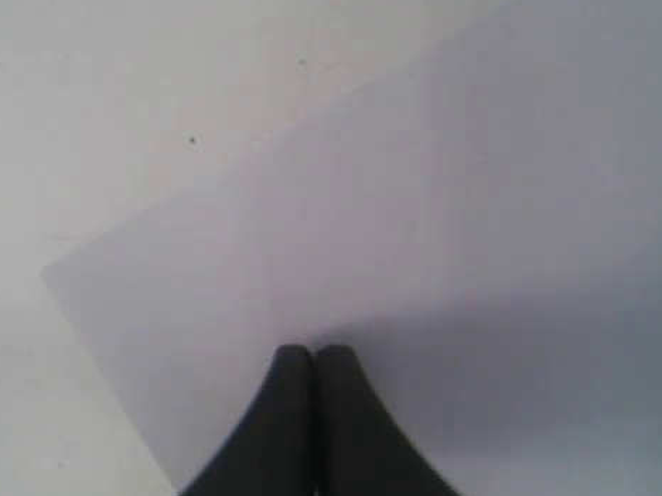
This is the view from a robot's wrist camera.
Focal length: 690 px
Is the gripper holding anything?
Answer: No object can be seen held between the gripper's fingers.
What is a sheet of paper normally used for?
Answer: Writing, drawing or printing on.
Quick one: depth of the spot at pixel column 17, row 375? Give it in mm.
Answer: 118
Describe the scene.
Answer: A plain, pale sheet that looks like paper lies at an angle on an off-white surface with a few small dark specks. Two dark gripper fingers come in from the bottom of the view, close together. A soft shadow falls across the lower right of the sheet.
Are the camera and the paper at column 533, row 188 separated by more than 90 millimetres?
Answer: yes
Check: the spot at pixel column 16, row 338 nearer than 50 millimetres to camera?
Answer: no
